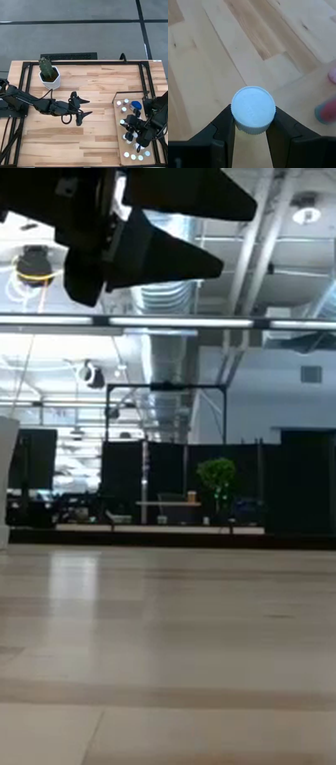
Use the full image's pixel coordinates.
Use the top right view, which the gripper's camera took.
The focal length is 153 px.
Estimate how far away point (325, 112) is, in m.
0.144
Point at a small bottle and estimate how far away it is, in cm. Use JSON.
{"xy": [252, 110], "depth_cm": 8.5}
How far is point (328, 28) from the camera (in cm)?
26.7
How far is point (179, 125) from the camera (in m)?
0.205
